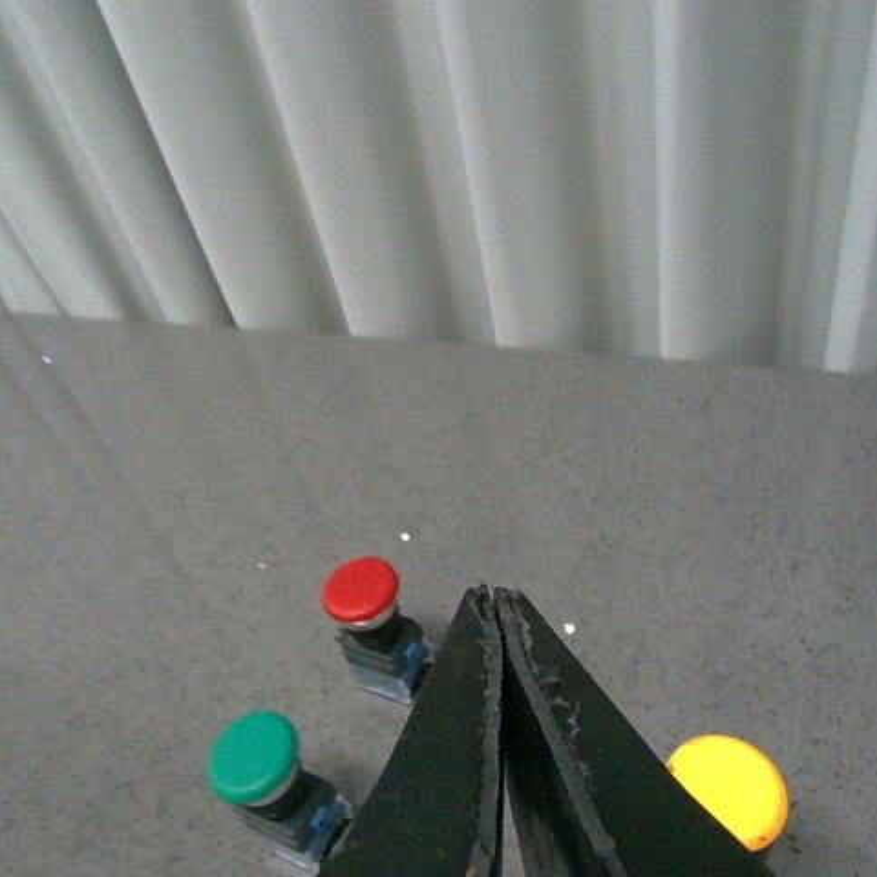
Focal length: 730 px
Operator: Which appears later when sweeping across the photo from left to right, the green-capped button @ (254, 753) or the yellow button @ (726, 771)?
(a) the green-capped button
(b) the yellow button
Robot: (b) the yellow button
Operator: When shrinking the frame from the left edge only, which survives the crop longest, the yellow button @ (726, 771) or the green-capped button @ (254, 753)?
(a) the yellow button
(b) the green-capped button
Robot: (a) the yellow button
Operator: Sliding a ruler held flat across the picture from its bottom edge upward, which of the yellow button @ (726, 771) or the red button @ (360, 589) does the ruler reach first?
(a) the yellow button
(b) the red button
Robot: (a) the yellow button
